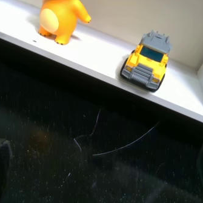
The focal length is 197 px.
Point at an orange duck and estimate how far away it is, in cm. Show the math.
Pixel: (60, 12)
Edges: (40, 14), (88, 14)
Apparent size = 88 − 40 = 48 px
Actual size ≈ 8.2 cm
Depth = focal length × actual size / apparent size = 197 × 8.2 / 48 = 33.7 cm
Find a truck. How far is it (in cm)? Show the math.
Pixel: (147, 62)
Edges: (132, 50), (166, 67)
Apparent size = √((166 − 132)² + (67 − 50)²) = 38 px
Actual size ≈ 5.5 cm
Depth = focal length × actual size / apparent size = 197 × 5.5 / 38 = 28.5 cm
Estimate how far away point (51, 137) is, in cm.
29.9
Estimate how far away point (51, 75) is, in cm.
44.1
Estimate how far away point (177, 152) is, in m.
0.352
